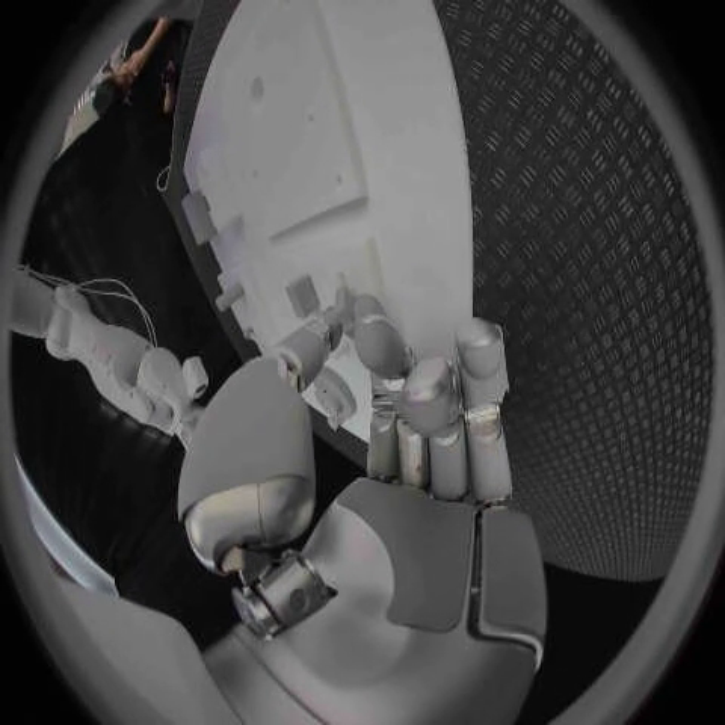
How far into the scene is the point at (304, 245), counting from the camera? Answer: The photo places the point at (304, 245) at a depth of 0.141 meters.
Verify: the point at (361, 283) has smaller depth from the camera than the point at (224, 319). True or false? Answer: true
Tell me the distance from the viewpoint to the point at (416, 246). Answer: Relative to the camera, the point at (416, 246) sits at a depth of 0.095 meters.
distance the point at (361, 283) and the point at (281, 156) Answer: Straight-line distance, the point at (361, 283) to the point at (281, 156): 0.086 meters.
Determine the distance from the point at (416, 246) to the point at (354, 453). Answer: A straight line from the point at (416, 246) to the point at (354, 453) would be 0.318 meters long.
What's the distance to the point at (354, 453) from the camera position? Answer: The point at (354, 453) sits 0.354 meters from the camera.
